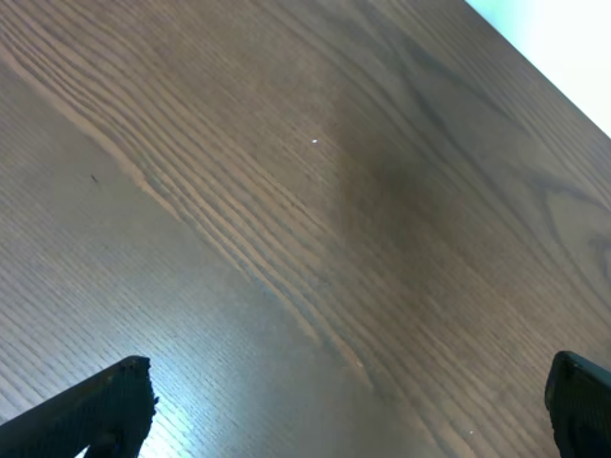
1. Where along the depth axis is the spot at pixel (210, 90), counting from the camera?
37.5 cm
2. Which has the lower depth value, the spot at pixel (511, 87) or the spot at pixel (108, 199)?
the spot at pixel (108, 199)
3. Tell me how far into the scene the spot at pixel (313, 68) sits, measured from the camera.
38.9 cm
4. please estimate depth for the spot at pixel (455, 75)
40.5 cm
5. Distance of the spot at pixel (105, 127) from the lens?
35.9 cm
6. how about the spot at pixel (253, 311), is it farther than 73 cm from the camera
no
